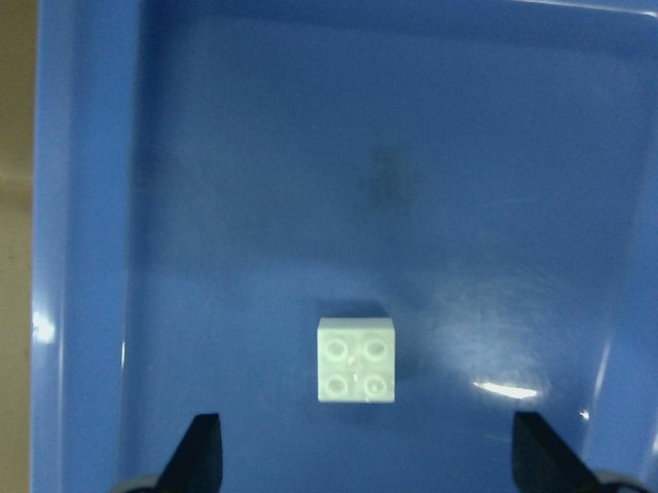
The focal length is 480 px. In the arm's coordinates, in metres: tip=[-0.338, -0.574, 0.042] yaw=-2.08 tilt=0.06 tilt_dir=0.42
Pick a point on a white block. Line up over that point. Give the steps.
White block: pixel (355, 346)
Going straight down, the gripper lands at: (367, 382)
Offset right in the image ≈ -0.005 m
Offset up in the image ≈ 0.015 m
Image right, in the arm's axes = (cos(yaw), sin(yaw)) = (cos(-2.08), sin(-2.08)) = (-0.487, -0.873)
Image up, in the arm's axes = (-sin(yaw), cos(yaw)) = (0.873, -0.487)
Move = offset right × image right + offset up × image up = -0.005 × (-0.487, -0.873) + 0.015 × (0.873, -0.487) = (0.016, -0.003) m
Target = tip + move = (-0.338, -0.574) + (0.016, -0.003) = (-0.322, -0.577) m
Distance to move = √(0.016² + (-0.003)²) = 0.016 m
Already lined up (within 0.02 m)? 0.016 < 0.02, so yes
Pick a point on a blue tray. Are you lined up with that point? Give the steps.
Blue tray: pixel (272, 166)
Going straight down, the gripper lands at: (367, 382)
Offset right in the image ≈ -0.039 m
Offset up in the image ≈ 0.089 m
Image right, in the arm's axes = (cos(yaw), sin(yaw)) = (cos(-2.08), sin(-2.08)) = (-0.487, -0.873)
Image up, in the arm's axes = (-sin(yaw), cos(yaw)) = (0.873, -0.487)
Move = offset right × image right + offset up × image up = -0.039 × (-0.487, -0.873) + 0.089 × (0.873, -0.487) = (0.097, -0.009) m
Target = tip + move = (-0.338, -0.574) + (0.097, -0.009) = (-0.241, -0.583) m
Distance to move = √(0.097² + (-0.009)²) = 0.097 m
Lined up (within 0.02 m)? 0.097 ≥ 0.02, so no
